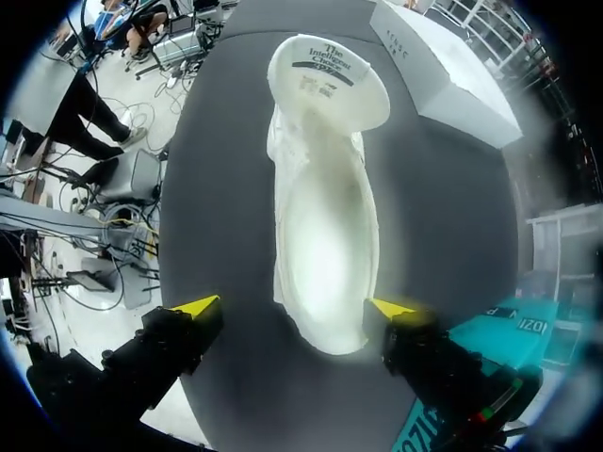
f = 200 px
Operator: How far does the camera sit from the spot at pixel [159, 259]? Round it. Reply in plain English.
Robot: In this image, the depth of the spot at pixel [159, 259] is roughly 21cm.
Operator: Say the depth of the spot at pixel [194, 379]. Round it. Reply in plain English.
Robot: As far as I can tell, the spot at pixel [194, 379] is 20cm from the camera.
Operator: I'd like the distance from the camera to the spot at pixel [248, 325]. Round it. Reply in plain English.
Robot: The depth of the spot at pixel [248, 325] is 21cm.
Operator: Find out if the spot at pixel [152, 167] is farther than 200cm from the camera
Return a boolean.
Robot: false
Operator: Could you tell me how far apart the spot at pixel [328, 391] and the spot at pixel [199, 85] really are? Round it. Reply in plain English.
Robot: The distance of the spot at pixel [328, 391] from the spot at pixel [199, 85] is about 51cm.
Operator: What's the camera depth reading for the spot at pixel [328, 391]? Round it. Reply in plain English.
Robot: Looking through the camera, the spot at pixel [328, 391] is about 20cm away.
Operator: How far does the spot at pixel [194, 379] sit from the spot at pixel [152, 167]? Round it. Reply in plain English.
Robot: The spot at pixel [194, 379] lies at a distance from the spot at pixel [152, 167] of about 100cm.
